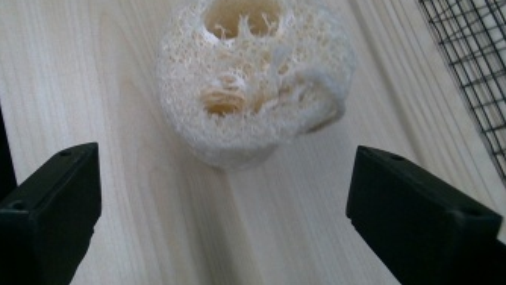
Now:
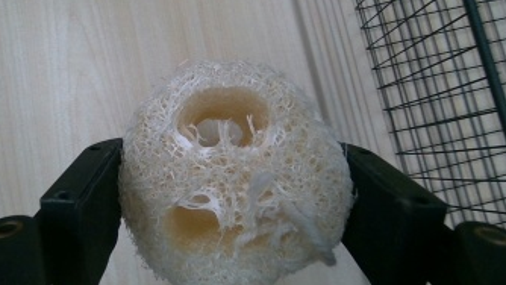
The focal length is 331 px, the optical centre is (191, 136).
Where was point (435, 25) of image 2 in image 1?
out of view
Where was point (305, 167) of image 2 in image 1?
moved
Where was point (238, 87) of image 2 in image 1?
moved
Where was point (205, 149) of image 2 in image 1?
moved
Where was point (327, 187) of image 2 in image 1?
moved
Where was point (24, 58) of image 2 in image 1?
[41, 2]
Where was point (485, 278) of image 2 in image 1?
on the gripper
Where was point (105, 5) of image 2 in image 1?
out of view
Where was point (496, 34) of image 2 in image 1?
out of view
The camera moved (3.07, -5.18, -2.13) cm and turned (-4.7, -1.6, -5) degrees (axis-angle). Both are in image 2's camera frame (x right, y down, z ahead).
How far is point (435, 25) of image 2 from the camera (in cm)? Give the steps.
In image 1: out of view, so can't triangulate
Depth ~ 20.3 cm
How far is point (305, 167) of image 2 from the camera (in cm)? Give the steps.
In image 1: it moved, so can't triangulate
Depth ~ 6.8 cm
